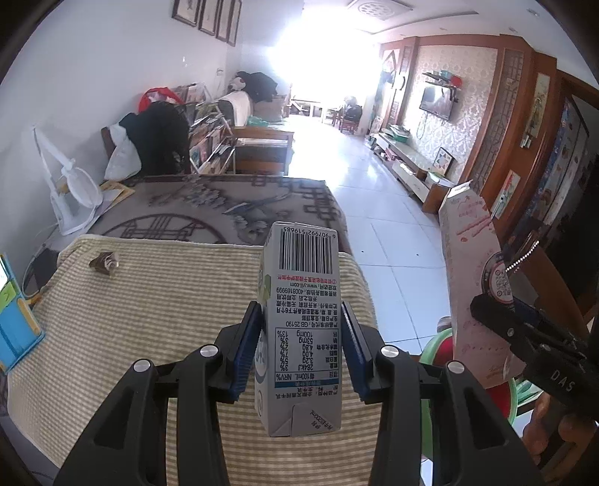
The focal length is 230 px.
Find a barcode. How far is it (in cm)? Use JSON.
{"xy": [304, 252], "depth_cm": 11.6}
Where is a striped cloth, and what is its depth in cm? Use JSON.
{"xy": [169, 297], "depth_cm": 35.5}
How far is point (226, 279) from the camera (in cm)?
40.4
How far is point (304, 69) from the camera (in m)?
3.889
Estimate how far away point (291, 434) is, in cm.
8.2
